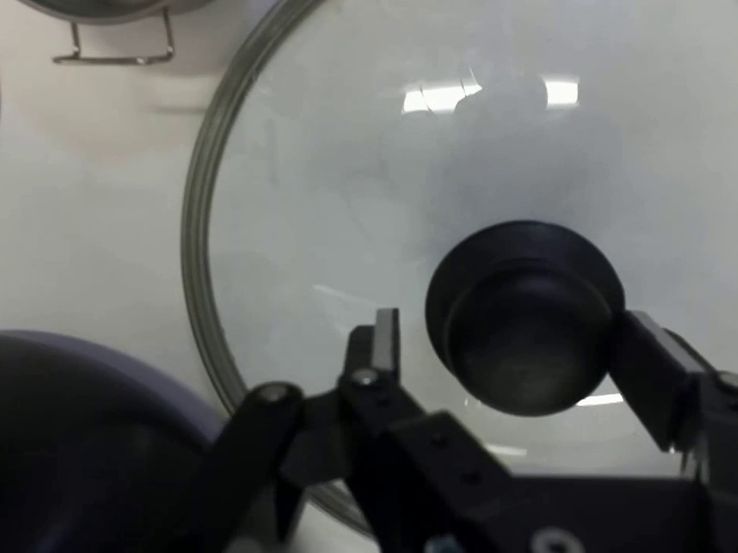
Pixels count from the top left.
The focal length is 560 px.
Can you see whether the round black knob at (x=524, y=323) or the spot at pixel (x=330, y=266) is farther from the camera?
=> the spot at pixel (x=330, y=266)
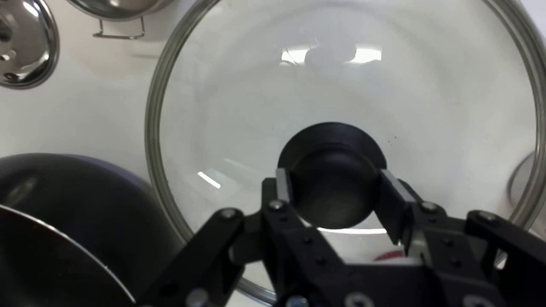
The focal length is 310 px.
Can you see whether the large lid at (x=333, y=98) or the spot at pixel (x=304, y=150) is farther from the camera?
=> the large lid at (x=333, y=98)
